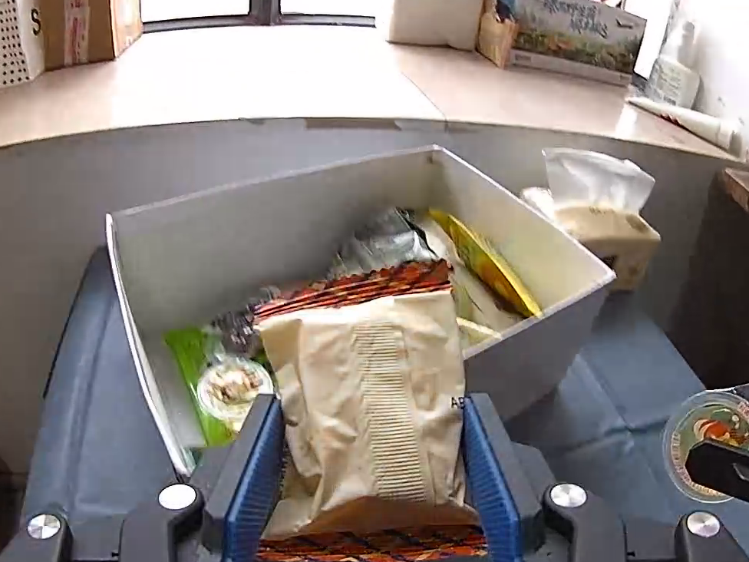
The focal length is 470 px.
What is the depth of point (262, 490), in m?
0.094
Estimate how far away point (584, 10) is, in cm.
66.7
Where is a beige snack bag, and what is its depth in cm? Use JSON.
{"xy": [375, 405], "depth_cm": 11.4}
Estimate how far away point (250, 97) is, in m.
0.454
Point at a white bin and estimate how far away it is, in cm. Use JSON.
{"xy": [229, 229], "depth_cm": 34.1}
